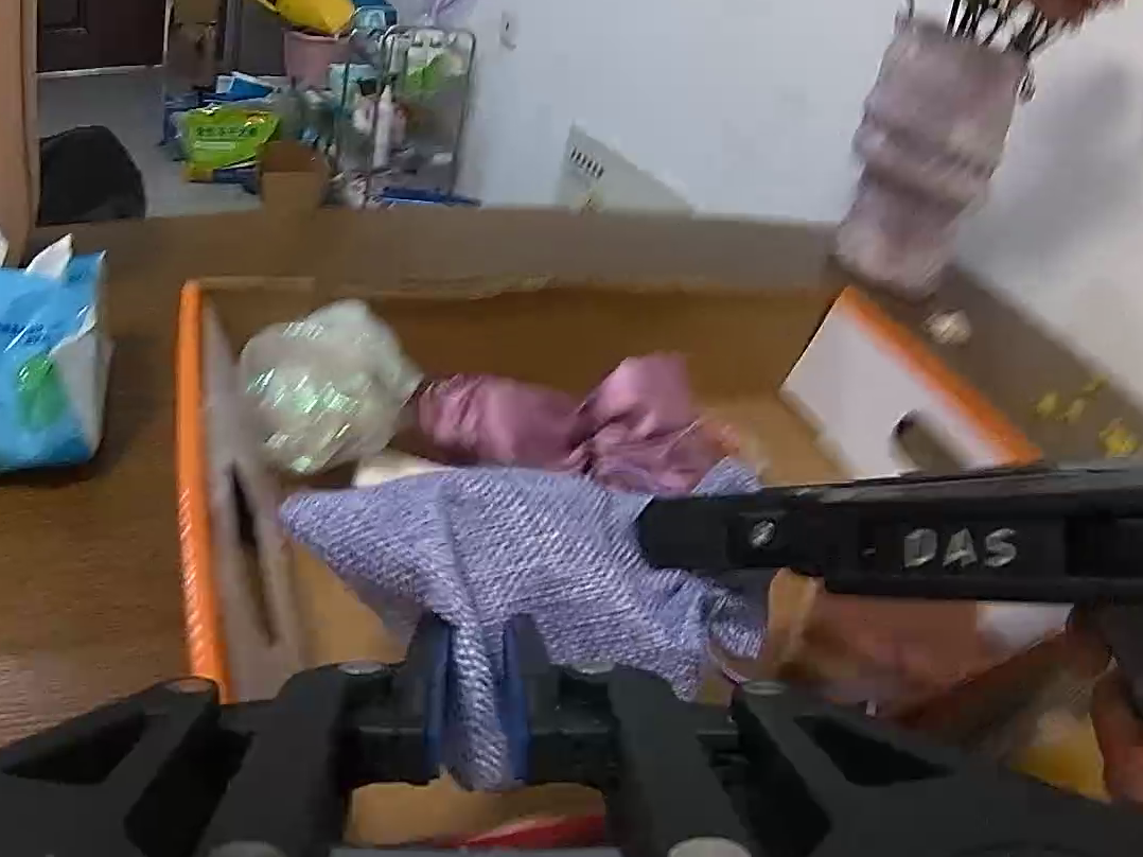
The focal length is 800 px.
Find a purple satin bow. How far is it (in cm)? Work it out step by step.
Location: (640, 434)
Endpoints: (436, 449), (700, 420)
Apparent size = sqrt((700 - 436)^2 + (449 - 420)^2) = 266 px
Physical size ≈ 10.8 cm
Distance = focal length * physical size / apparent size = 800 * 10.8 / 266 = 32.5 cm
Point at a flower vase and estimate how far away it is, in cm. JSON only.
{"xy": [941, 104], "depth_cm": 52.6}
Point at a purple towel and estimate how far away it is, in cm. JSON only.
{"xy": [487, 544], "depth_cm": 18.0}
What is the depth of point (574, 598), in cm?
17.9
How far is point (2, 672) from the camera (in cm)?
21.5
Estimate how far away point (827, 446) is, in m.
0.395
